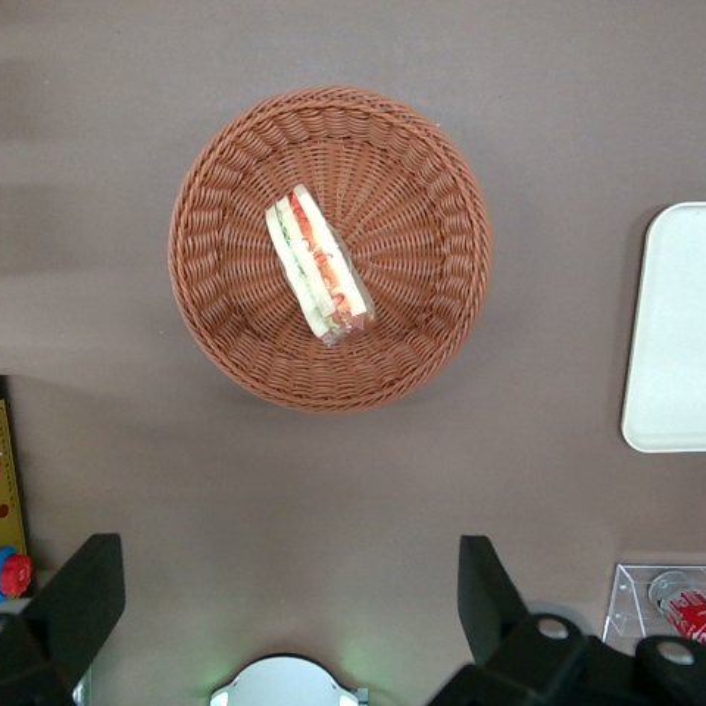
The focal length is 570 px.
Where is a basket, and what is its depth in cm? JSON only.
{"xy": [394, 187], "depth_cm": 54.1}
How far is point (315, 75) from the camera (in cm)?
52.6
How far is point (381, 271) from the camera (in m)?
0.56
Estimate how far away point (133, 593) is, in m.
0.69
